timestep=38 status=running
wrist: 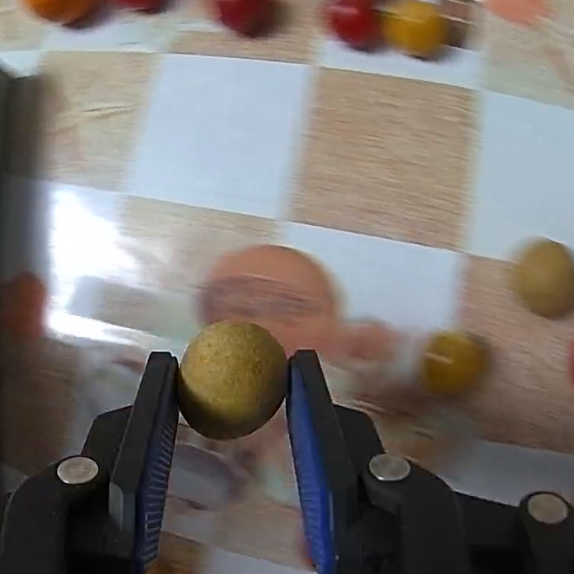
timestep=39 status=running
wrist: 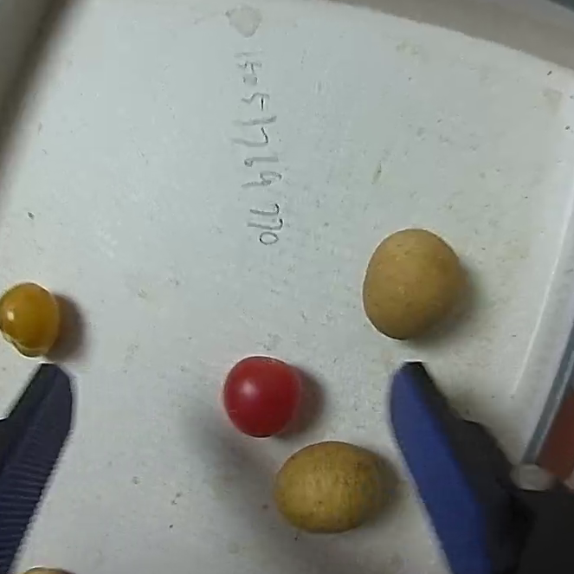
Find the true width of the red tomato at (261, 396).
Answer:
Something like 0.021 meters.
